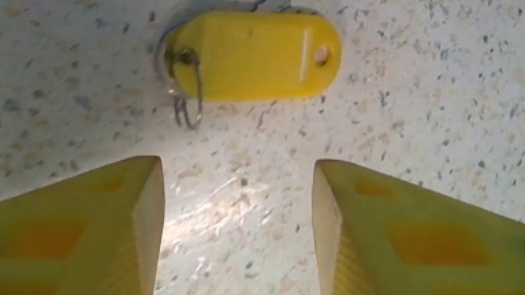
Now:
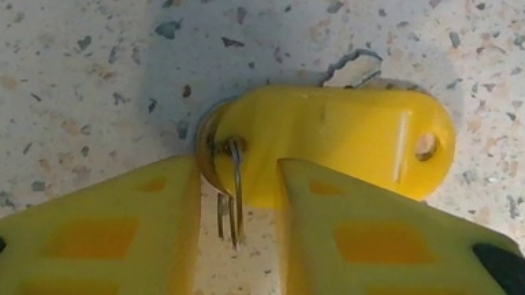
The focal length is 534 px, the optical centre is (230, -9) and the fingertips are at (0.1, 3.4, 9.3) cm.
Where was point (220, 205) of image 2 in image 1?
[177, 105]
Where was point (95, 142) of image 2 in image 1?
[82, 58]
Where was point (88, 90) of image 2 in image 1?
[76, 17]
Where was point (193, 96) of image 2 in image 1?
[157, 20]
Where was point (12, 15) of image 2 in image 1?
out of view
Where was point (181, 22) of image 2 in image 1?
out of view
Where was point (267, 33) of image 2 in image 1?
out of view
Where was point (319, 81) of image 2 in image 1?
[248, 9]
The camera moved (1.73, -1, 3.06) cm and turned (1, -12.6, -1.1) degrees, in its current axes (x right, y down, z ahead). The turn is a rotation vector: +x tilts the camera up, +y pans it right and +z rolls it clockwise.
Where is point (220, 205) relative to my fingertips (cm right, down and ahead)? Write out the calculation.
Same point in image 1: (177, 105)
Lens distortion: small
Corrected for the turn = (177, 105) rotated by (-1, 12.6, 1.1) degrees = (293, 115)
Disparity in y = 115 - 205 = -90 px
Pixels from centre = 115 - (-9) = 124 px
Depth = (focal length * move down - pixels from centre * move ahead) / disparity = (534 * (-1) - 124 * 3.06) / (-90) = (-534 - 379.44) / (-90) = -913.44 / (-90) = 10.1 cm
Right of the camera = (x - centre x) * depth / focal length = (220 - 230) * 10.1 / 534 = -0.2 cm
Down from the camera = (y - centre y) * depth / focal length = (205 - (-9)) * 10.1 / 534 = 4.0 cm
From the fingertips = (right, down, depth) - fingertips = (-0.2, 4.0, 10.1) - (0.1, 3.4, 9.3) = (-0.3, 0.6, 0.8) cm
If I closed now, would that point be between the fingertips? yes
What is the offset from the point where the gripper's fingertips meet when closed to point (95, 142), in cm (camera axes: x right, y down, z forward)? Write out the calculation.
Same point in image 1: (82, 58)
Lens distortion: small
Corrected for the turn = (82, 58) rotated by (-1, 12.6, 1.1) degrees = (202, 63)
Disparity in x = 202 - 95 = 107 px
Pixels from centre = 202 - 230 = -28 px
Depth = (focal length * move right - pixels from centre * move ahead) / disparity = (534 * 1.73 - (-28) * 3.06) / 107 = (923.82 - (-85.68)) / 107 = 1009.5 / 107 = 9.4 cm
Right of the camera = (x - centre x) * depth / focal length = (95 - 230) * 9.4 / 534 = -2.4 cm
Down from the camera = (y - centre y) * depth / focal length = (142 - (-9)) * 9.4 / 534 = 2.7 cm
From the fingertips = (right, down, depth) - fingertips = (-2.4, 2.7, 9.4) - (0.1, 3.4, 9.3) = (-2.5, -0.7, 0.1) cm
If I closed now, would that point be between the fingertips? maybe
